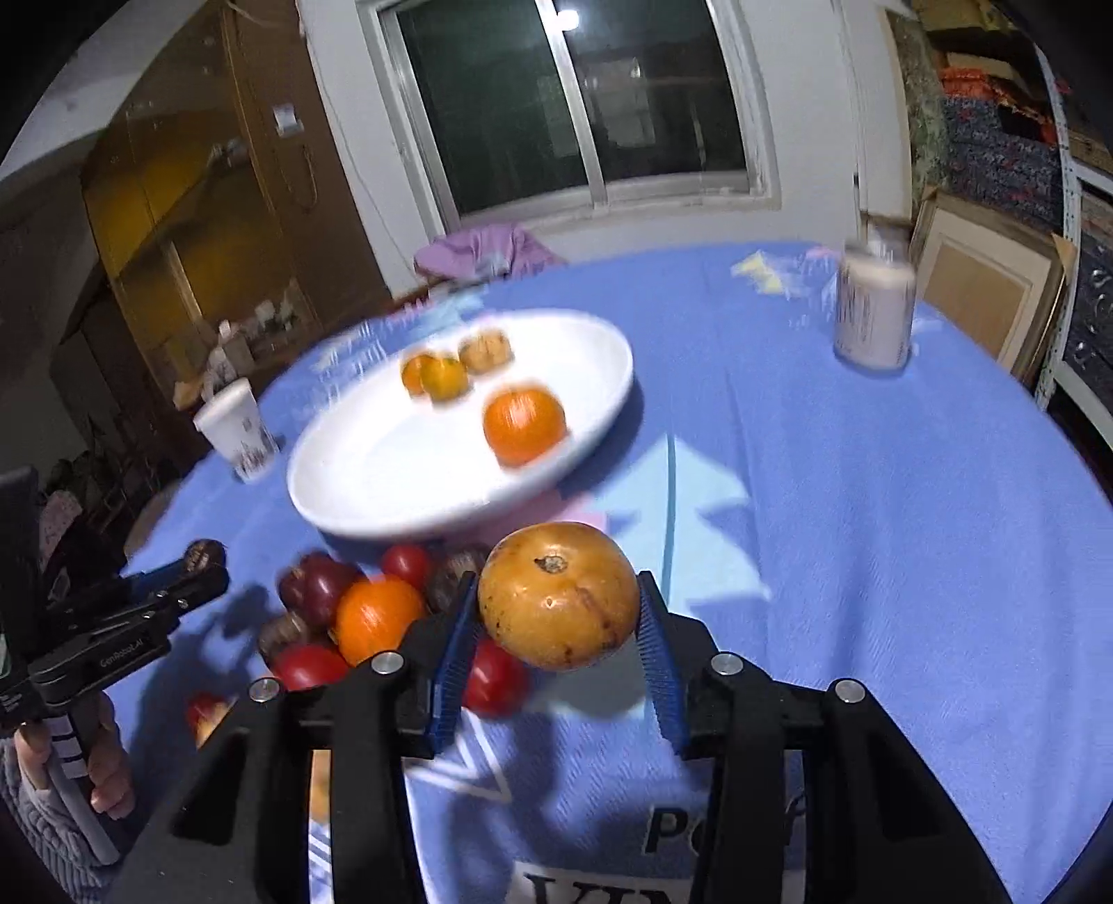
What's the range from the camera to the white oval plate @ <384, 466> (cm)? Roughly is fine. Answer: Approximately 29cm
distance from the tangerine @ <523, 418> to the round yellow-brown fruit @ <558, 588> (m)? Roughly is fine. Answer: Approximately 0.14m
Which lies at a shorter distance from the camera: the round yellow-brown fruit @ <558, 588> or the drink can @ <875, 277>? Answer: The round yellow-brown fruit
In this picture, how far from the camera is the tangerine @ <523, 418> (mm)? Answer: Approximately 226mm
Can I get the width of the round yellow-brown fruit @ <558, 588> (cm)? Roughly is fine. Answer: Approximately 4cm
